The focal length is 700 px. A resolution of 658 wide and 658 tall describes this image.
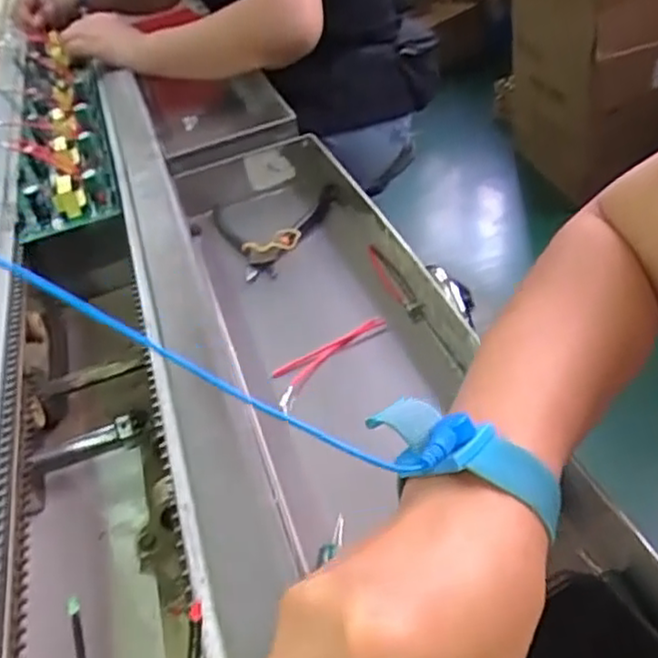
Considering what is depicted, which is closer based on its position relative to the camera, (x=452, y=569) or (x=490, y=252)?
(x=452, y=569)

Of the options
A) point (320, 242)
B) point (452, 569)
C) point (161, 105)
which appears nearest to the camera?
point (452, 569)

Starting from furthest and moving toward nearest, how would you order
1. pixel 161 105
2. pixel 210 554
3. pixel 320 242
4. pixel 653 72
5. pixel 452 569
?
pixel 653 72 → pixel 161 105 → pixel 320 242 → pixel 210 554 → pixel 452 569

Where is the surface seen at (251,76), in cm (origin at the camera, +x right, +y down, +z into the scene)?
(-11.0, -35.4, 100.6)

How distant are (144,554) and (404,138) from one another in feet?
3.060

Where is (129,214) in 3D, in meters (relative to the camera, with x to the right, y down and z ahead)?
(-0.187, -0.107, 0.661)

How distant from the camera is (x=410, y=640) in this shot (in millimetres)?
184

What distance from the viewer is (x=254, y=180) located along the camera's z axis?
740mm

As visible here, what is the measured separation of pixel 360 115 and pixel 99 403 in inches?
26.94

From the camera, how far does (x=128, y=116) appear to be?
81.4 centimetres

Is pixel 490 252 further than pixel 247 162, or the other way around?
pixel 490 252

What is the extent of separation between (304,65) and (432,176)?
118.8 centimetres

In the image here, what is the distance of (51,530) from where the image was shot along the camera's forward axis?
52.1 centimetres

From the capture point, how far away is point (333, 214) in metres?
0.689

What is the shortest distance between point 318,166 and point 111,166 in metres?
0.233

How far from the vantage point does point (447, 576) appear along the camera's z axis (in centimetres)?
20.4

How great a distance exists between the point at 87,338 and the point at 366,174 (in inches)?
26.48

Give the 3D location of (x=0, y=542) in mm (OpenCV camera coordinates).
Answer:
(-185, 120, 390)

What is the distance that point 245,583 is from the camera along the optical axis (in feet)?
1.064

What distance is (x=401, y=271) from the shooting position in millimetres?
598

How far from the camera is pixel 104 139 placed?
0.791 metres

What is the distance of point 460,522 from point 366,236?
0.461 metres

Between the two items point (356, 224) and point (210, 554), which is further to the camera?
point (356, 224)
